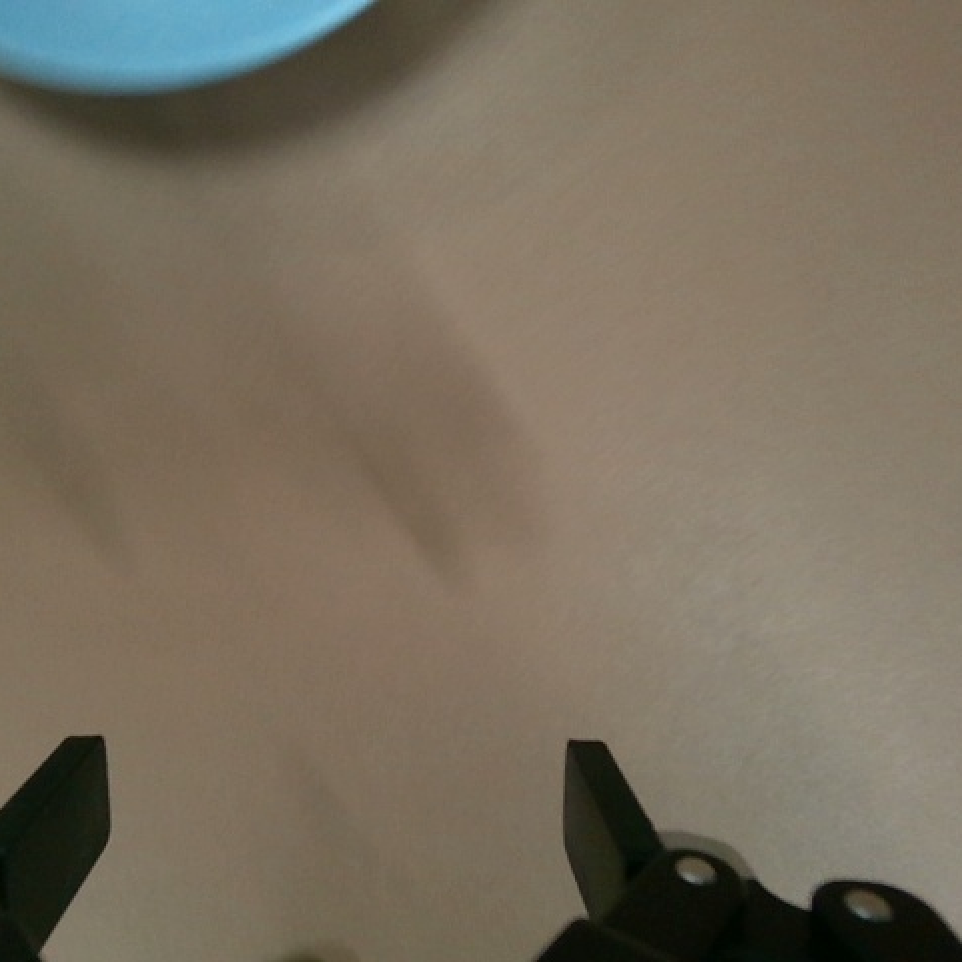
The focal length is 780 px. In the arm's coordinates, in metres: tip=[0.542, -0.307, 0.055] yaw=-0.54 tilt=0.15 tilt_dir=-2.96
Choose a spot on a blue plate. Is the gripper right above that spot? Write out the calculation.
Blue plate: pixel (69, 45)
Where the gripper would land: (373, 664)
Gap right in the image ≈ -0.064 m
Gap up in the image ≈ 0.161 m
Image right, in the arm's axes = (cos(yaw), sin(yaw)) = (cos(-0.54), sin(-0.54)) = (0.858, -0.514)
Image up, in the arm's axes = (-sin(yaw), cos(yaw)) = (0.514, 0.858)
Move = gap right × image right + gap up × image up = -0.064 × (0.858, -0.514) + 0.161 × (0.514, 0.858) = (0.028, 0.171) m
Target = tip + move = (0.542, -0.307) + (0.028, 0.171) = (0.570, -0.136) m
Length of the move = √(0.028² + 0.171²) = 0.173 m
Lined up (within 0.02 m)? 0.173 ≥ 0.02, so no
